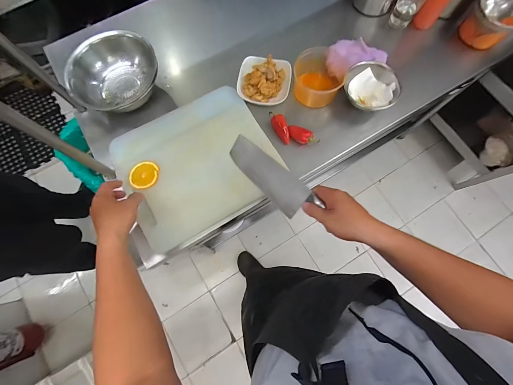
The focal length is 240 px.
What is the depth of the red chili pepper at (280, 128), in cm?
69.1
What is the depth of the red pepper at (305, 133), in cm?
68.7
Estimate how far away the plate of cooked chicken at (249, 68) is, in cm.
70.6
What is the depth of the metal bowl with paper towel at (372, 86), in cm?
69.5
